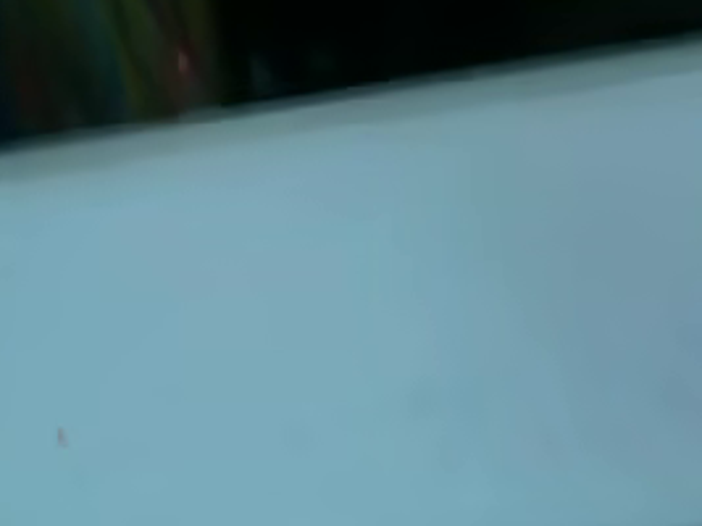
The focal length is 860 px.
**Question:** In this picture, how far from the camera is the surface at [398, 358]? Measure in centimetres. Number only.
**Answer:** 63.7

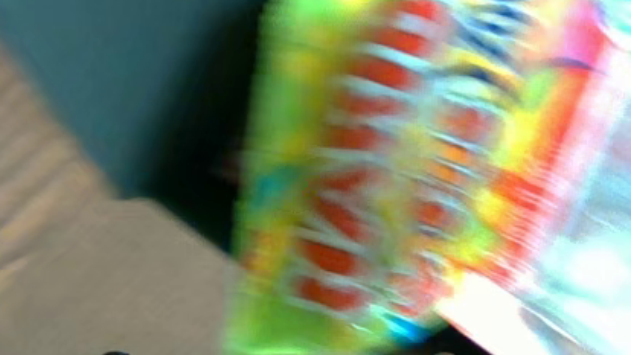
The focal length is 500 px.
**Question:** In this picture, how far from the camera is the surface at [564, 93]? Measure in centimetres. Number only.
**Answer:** 11.7

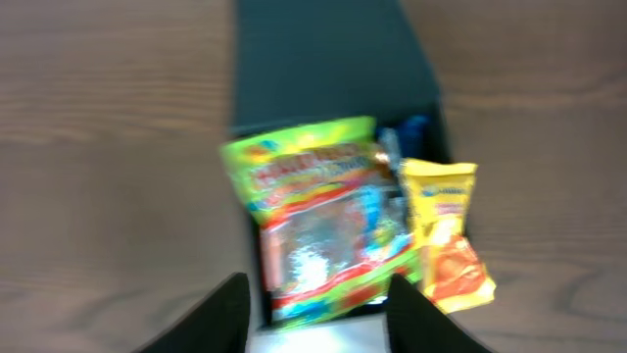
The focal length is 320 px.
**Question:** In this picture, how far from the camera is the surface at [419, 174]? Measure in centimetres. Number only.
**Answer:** 26.8

